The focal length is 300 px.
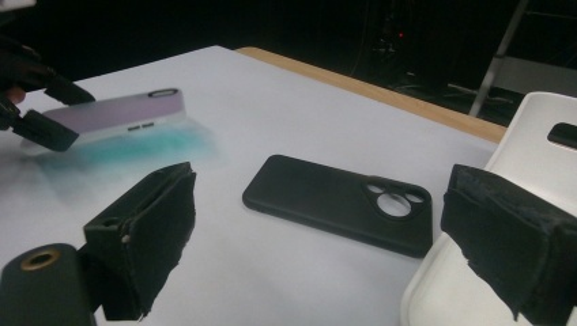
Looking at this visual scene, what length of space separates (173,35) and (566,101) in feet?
4.090

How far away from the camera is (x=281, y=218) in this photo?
26.2cm

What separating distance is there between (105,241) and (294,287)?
6.82 inches

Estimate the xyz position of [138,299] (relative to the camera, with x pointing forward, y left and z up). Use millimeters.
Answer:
(66, 34, -31)

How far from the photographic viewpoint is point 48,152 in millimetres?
332

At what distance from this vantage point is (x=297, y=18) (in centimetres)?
149.2

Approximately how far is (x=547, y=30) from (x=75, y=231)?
5.925 feet

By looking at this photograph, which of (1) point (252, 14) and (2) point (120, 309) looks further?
(1) point (252, 14)

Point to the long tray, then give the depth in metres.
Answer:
(538, 128), 0.259 metres

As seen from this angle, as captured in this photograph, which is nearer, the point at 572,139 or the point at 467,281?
the point at 467,281

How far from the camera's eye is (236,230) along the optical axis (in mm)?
252

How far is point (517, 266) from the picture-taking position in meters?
0.067

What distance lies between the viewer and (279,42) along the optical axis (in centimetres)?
156.2

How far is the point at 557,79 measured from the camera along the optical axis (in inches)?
49.80

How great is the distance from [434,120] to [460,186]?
0.400 meters

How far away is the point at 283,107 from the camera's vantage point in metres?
0.428

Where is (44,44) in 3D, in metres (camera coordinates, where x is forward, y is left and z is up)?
(0.848, 0.704, 0.345)

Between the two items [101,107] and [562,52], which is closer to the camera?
[101,107]
